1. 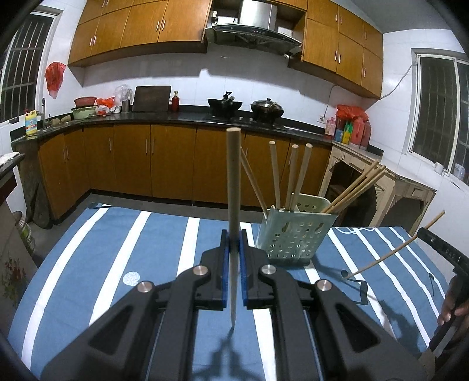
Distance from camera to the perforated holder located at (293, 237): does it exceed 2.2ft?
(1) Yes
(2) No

(2) No

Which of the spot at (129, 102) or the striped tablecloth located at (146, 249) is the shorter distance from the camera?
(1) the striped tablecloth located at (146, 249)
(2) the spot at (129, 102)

(1) the striped tablecloth located at (146, 249)

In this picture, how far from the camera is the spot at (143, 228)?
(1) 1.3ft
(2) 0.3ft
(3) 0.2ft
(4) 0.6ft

(1) 1.3ft

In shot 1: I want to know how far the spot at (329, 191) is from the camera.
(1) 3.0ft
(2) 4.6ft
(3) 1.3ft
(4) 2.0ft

(2) 4.6ft

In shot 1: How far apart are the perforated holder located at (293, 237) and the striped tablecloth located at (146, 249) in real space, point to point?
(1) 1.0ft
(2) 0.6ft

(1) 1.0ft

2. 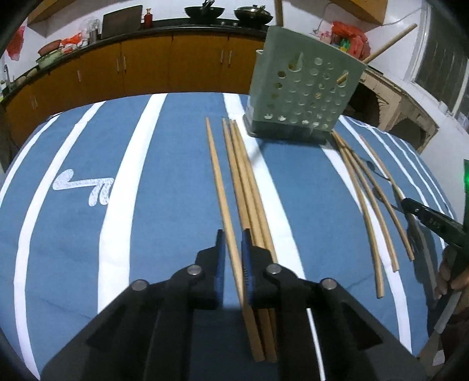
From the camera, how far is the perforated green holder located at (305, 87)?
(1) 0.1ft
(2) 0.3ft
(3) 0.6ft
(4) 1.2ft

(3) 0.6ft

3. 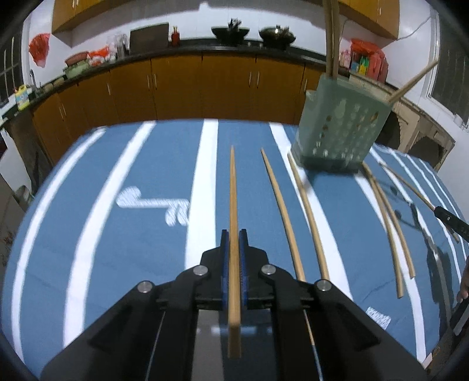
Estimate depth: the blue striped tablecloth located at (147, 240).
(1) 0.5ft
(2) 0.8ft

(1) 0.5ft

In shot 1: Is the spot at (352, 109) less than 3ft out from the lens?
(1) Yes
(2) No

(2) No

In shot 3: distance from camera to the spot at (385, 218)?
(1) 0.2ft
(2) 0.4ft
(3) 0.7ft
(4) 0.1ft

(3) 0.7ft

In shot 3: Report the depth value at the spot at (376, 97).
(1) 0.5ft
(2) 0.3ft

(1) 0.5ft

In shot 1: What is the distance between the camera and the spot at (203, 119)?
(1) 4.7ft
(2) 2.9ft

(1) 4.7ft

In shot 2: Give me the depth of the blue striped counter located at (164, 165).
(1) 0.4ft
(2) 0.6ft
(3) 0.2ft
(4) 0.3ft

(2) 0.6ft

